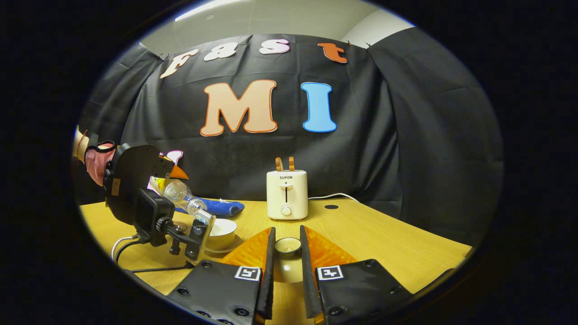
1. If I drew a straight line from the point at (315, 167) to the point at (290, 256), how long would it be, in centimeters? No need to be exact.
64 cm or so.
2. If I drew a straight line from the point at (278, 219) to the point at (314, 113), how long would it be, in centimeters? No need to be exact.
60 cm or so.
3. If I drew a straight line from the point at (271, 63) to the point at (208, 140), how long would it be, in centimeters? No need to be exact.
63 cm or so.
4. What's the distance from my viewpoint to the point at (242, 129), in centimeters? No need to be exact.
Around 68 cm.
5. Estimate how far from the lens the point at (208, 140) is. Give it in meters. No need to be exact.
0.68 m from the camera.
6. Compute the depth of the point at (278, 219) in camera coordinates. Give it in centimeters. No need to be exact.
It's 44 cm away.
